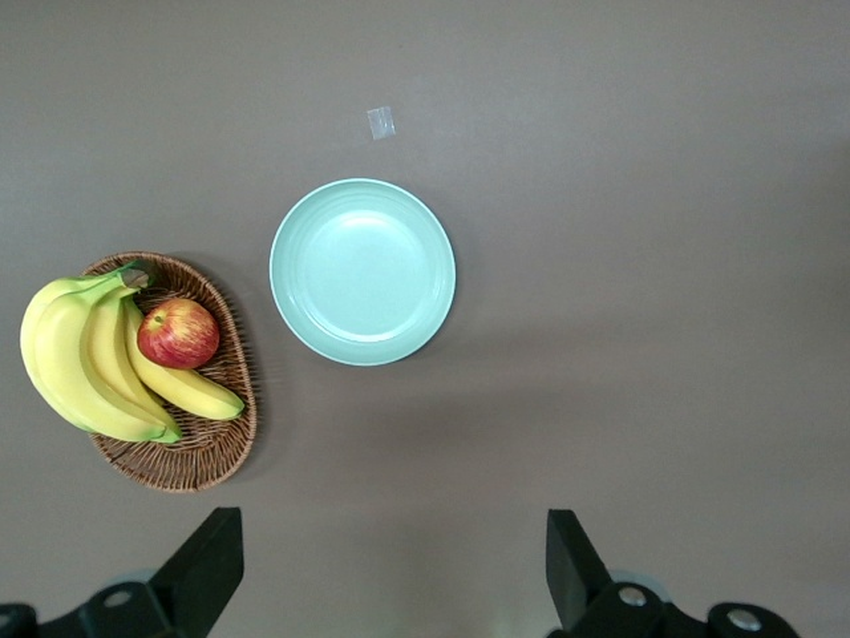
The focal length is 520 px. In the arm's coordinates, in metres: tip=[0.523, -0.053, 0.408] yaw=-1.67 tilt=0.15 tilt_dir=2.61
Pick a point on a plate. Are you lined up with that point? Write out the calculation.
Plate: pixel (361, 265)
Going straight down, the gripper lands at: (442, 301)
Gap right in the image ≈ -0.087 m
Gap up in the image ≈ 0.038 m
Image right, in the arm's axes = (cos(yaw), sin(yaw)) = (cos(-1.67), sin(-1.67)) = (-0.099, -0.995)
Image up, in the arm's axes = (-sin(yaw), cos(yaw)) = (0.995, -0.099)
Move = gap right × image right + gap up × image up = -0.087 × (-0.099, -0.995) + 0.038 × (0.995, -0.099) = (0.046, 0.083) m
Target = tip + move = (0.523, -0.053) + (0.046, 0.083) = (0.569, 0.030) m
Distance to move = √(0.046² + 0.083²) = 0.095 m
Lined up (within 0.02 m)? 0.095 ≥ 0.02, so no
